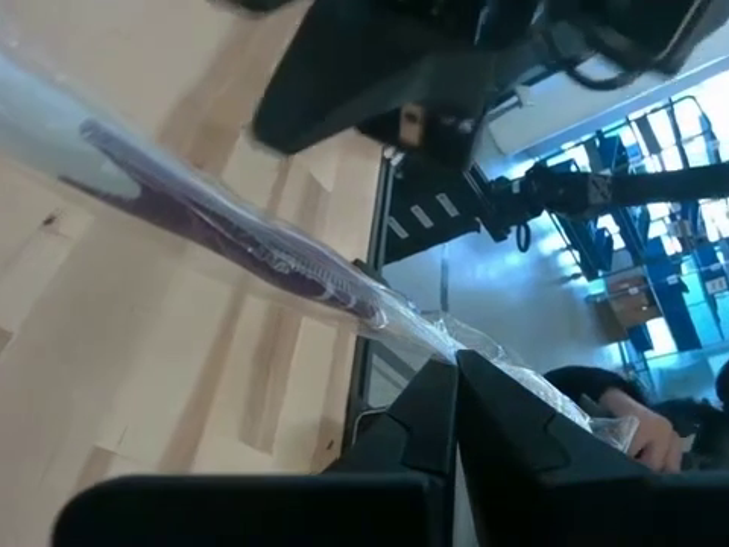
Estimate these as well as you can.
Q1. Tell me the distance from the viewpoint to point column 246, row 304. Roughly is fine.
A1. Approximately 29 cm.

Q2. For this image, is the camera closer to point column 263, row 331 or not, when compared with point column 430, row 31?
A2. No.

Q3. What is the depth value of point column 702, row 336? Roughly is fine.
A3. Approximately 420 cm.

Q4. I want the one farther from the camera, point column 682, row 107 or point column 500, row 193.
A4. Point column 682, row 107.

